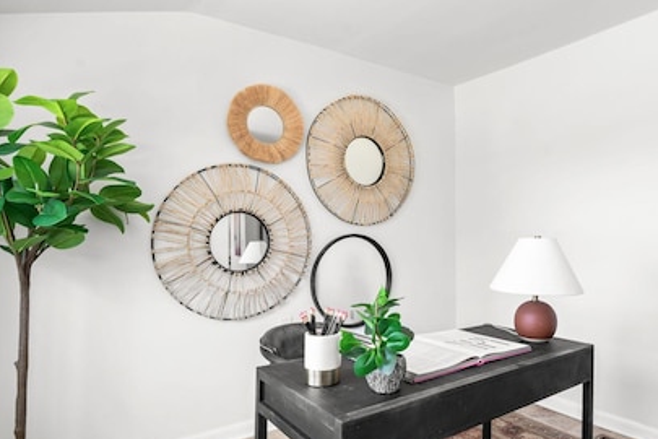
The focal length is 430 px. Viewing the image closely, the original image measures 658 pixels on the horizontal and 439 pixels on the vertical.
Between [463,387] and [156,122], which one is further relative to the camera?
[156,122]

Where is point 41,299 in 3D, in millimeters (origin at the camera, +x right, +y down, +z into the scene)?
(-1347, 390, 2267)

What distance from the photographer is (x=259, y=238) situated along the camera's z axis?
275 cm

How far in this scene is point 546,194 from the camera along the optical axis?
9.61ft

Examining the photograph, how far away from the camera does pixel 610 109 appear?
2.57m

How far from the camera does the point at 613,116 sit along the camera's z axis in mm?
2553

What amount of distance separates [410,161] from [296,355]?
6.24 feet

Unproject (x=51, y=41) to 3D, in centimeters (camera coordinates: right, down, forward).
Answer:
(-132, -86, 235)

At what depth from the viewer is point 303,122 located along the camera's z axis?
2921 millimetres

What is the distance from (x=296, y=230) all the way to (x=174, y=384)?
3.71 ft

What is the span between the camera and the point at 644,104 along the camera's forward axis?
2.40m

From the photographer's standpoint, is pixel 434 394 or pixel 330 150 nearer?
pixel 434 394

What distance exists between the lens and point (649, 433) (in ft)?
7.44

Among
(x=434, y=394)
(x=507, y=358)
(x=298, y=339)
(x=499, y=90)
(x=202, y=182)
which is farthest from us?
(x=499, y=90)

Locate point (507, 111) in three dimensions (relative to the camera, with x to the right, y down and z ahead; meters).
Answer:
(1.40, -0.84, 3.26)

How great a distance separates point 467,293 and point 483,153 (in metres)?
1.17

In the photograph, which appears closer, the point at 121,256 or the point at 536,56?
the point at 121,256

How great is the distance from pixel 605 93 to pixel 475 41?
908 millimetres

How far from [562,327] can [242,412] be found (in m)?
2.18

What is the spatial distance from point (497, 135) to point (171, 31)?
7.71ft

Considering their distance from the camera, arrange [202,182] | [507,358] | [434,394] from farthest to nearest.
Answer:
[202,182], [507,358], [434,394]

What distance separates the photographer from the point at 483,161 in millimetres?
3440

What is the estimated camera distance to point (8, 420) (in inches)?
86.4
